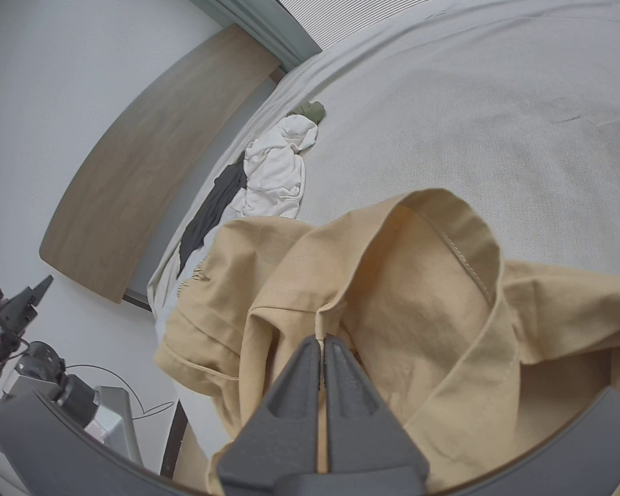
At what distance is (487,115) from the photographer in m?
0.14

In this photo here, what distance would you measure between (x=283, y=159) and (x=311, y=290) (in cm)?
27.4

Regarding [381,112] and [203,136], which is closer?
[381,112]

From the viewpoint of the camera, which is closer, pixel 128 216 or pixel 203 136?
pixel 128 216

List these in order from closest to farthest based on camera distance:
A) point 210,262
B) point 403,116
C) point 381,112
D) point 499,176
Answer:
point 499,176, point 210,262, point 403,116, point 381,112

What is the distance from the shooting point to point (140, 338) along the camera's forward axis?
0.74 meters

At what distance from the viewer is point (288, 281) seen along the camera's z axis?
0.381 feet

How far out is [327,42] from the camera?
0.84 metres

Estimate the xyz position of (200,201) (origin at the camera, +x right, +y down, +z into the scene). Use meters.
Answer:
(-0.407, -0.164, 0.710)

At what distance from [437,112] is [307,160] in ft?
0.69

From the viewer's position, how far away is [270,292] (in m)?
0.12

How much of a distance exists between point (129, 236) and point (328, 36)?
1.40 m

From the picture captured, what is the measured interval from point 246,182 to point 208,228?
133mm

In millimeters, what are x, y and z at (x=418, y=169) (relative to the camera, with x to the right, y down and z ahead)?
(104, -74, 175)

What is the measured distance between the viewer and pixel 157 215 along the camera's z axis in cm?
71.8

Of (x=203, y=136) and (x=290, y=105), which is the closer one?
(x=290, y=105)

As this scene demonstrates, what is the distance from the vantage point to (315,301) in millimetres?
108

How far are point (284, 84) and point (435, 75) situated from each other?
0.91 metres

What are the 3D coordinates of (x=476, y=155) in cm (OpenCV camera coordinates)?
(14.4, -7.7, 13.6)

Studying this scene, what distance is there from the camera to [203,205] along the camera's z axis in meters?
0.52

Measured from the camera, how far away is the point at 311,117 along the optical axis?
1.193ft

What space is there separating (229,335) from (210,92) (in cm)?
110.3

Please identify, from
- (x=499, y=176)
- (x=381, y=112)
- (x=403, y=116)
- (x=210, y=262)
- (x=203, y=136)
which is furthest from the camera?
(x=203, y=136)
